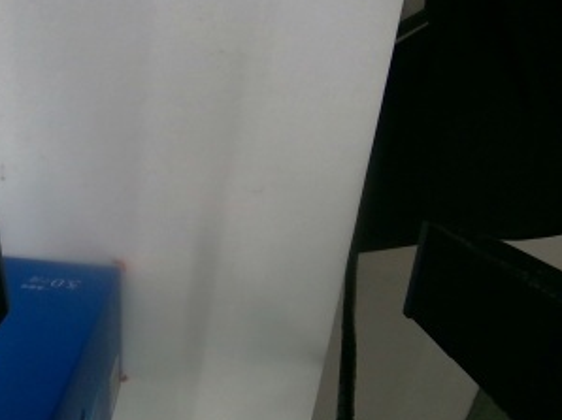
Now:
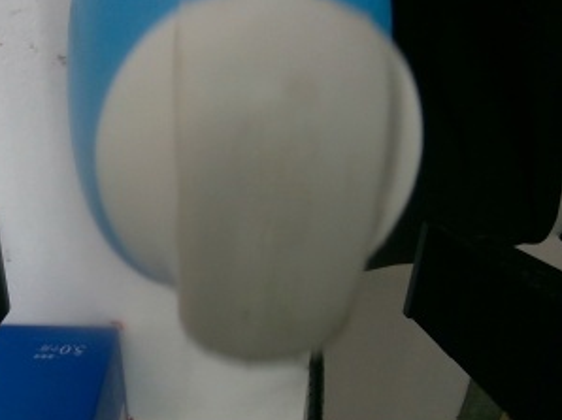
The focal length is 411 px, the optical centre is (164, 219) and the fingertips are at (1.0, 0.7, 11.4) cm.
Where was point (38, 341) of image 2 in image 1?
[30, 274]
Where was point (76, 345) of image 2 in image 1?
[70, 279]
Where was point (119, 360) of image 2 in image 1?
[118, 304]
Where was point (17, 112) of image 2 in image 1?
out of view
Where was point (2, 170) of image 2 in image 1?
[4, 69]
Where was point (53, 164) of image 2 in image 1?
[62, 66]
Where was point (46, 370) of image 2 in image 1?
[34, 304]
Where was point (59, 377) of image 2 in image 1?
[47, 315]
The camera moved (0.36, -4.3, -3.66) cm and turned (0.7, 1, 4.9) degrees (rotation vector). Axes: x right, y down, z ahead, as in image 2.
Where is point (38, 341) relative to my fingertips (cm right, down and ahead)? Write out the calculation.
Match in image 1: (30, 274)
Lens distortion: small
Corrected for the turn = (30, 274) rotated by (-0.7, -1, -4.9) degrees = (27, 291)
Disparity in y = 291 - 341 = -50 px
Pixels from centre = 291 - 219 = 72 px
Depth = (focal length * move down - pixels from centre * move ahead) / disparity = (411 * (-4.3) - 72 * (-3.66)) / (-50) = (-1767.3 - (-263.52)) / (-50) = -1503.78 / (-50) = 30.1 cm
Right of the camera = (x - centre x) * depth / focal length = (38 - 164) * 30.1 / 411 = -9.2 cm
Down from the camera = (y - centre y) * depth / focal length = (341 - 219) * 30.1 / 411 = 8.9 cm
From the fingertips = (right, down, depth) - fingertips = (-9.2, 8.9, 30.1) - (1.0, 0.7, 11.4) = (-10.2, 8.2, 18.7) cm
If I closed now, would that point be between the fingertips? no
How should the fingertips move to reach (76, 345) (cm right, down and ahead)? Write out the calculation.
Match in image 1: (70, 279)
Lens distortion: small
Corrected for the turn = (70, 279) rotated by (-0.7, -1, -4.9) degrees = (68, 293)
Disparity in y = 293 - 345 = -52 px
Pixels from centre = 293 - 219 = 74 px
Depth = (focal length * move down - pixels from centre * move ahead) / disparity = (411 * (-4.3) - 74 * (-3.66)) / (-52) = (-1767.3 - (-270.84)) / (-52) = -1496.46 / (-52) = 28.8 cm
Right of the camera = (x - centre x) * depth / focal length = (76 - 164) * 28.8 / 411 = -6.2 cm
Down from the camera = (y - centre y) * depth / focal length = (345 - 219) * 28.8 / 411 = 8.8 cm
From the fingertips = (right, down, depth) - fingertips = (-6.2, 8.8, 28.8) - (1.0, 0.7, 11.4) = (-7.2, 8.1, 17.4) cm
If I closed now, would that point be between the fingertips? no
